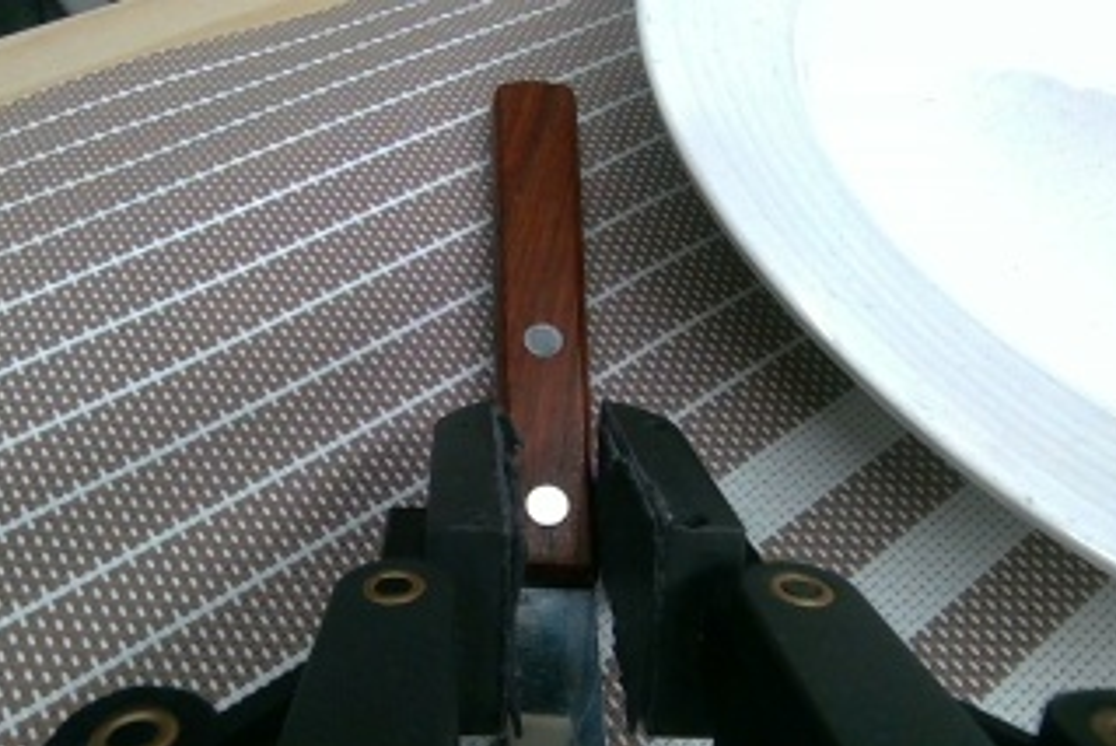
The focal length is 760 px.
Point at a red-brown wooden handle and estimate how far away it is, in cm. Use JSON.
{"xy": [537, 159], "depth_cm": 12.8}
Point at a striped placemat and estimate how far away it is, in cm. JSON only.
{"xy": [120, 323], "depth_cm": 12.5}
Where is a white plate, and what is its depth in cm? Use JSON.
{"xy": [953, 152], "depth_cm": 15.1}
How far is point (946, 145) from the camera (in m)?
0.152
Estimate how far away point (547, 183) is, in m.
0.125
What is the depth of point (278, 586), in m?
0.106
